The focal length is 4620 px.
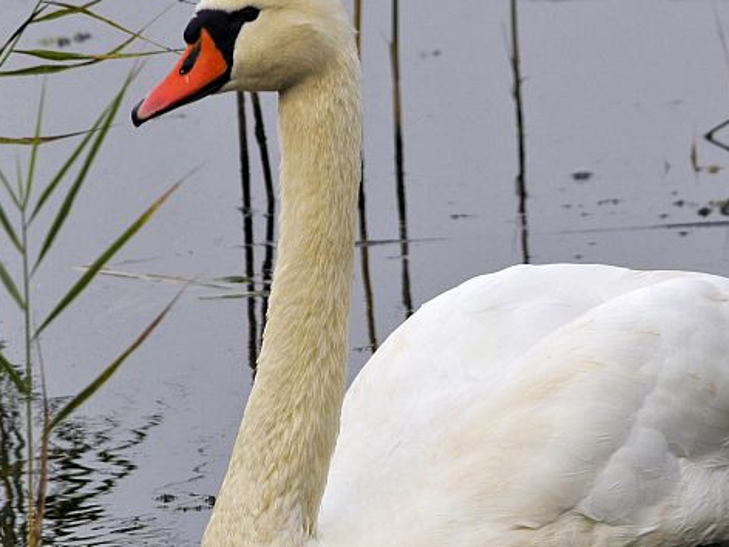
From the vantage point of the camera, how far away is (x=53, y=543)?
584 inches

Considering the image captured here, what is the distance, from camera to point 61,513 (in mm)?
15352

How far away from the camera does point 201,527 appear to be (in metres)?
15.2

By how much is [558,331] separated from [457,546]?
1081 mm

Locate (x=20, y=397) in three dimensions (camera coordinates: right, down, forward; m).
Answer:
(-1.33, 0.48, 17.89)

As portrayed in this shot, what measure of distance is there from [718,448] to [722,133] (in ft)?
27.0

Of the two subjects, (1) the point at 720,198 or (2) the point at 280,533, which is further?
(1) the point at 720,198

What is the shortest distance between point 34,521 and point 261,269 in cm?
825

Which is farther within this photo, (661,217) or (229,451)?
(661,217)

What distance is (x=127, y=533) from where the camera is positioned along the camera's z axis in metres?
15.0

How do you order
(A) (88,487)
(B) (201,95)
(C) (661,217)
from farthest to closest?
(C) (661,217) → (A) (88,487) → (B) (201,95)

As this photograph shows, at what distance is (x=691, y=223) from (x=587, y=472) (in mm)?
6672

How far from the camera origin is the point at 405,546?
13882mm

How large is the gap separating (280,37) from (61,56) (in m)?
0.76

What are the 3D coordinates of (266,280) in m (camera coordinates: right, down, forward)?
(-0.42, 0.03, 19.86)

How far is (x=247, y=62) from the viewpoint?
1344 cm

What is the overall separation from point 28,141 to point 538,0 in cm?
1424

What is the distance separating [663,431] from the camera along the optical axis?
14.5 m

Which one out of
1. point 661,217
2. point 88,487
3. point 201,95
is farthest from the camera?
point 661,217

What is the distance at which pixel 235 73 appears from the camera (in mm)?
13503

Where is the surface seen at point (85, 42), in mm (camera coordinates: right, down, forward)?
(-1591, -1318, 26415)

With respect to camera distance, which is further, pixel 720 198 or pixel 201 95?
pixel 720 198

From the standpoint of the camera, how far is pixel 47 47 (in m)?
26.0
